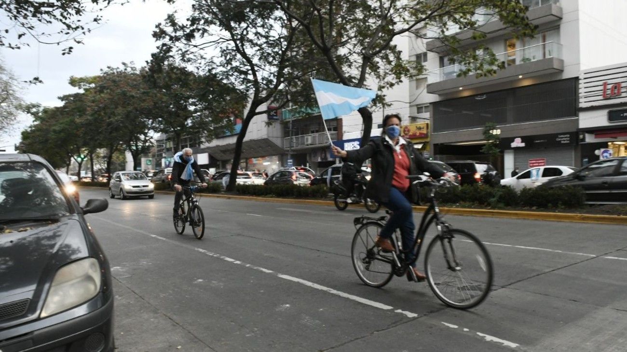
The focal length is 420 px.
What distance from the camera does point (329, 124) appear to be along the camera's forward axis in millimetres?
42125

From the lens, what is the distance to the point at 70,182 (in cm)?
441

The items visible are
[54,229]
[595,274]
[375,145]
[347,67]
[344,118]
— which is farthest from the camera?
[344,118]

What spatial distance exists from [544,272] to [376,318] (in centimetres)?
279

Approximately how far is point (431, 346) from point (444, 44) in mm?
13937

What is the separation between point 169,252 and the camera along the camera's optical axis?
726 cm

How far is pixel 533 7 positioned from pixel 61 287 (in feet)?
90.2

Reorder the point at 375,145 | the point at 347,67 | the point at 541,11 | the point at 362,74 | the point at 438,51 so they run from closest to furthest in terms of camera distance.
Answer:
the point at 375,145 → the point at 362,74 → the point at 347,67 → the point at 541,11 → the point at 438,51

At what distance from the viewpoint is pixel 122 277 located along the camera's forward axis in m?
5.63

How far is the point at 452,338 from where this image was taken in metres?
3.42

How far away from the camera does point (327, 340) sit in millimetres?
3453

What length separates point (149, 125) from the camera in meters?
31.7

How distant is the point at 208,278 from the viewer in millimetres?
5477

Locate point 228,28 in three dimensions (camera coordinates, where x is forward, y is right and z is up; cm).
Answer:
(1766, -354, 612)

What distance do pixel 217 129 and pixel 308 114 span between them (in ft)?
37.2

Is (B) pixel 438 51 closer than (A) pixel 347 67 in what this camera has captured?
No

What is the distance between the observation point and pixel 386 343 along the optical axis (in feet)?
11.0

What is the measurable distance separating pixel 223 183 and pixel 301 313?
23.9 meters

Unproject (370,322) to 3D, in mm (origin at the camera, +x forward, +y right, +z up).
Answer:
(3816, 513, -1315)

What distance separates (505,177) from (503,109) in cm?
423

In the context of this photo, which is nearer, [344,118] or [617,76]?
[617,76]

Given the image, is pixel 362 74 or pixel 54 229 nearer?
pixel 54 229

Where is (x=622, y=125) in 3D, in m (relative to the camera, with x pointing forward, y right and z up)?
(21.20, 15.42, 2.52)
